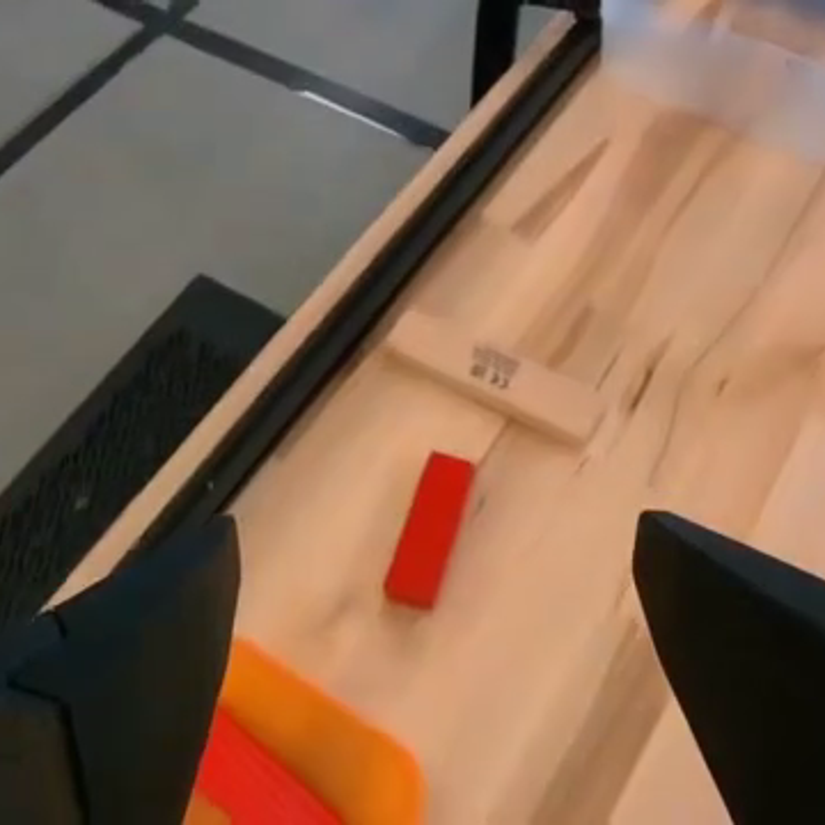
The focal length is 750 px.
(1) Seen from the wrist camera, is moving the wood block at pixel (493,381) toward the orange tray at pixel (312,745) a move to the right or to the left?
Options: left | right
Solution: left
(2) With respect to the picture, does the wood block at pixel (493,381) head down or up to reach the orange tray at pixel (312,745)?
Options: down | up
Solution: down
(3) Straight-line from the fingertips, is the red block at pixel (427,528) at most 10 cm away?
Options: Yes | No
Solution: No
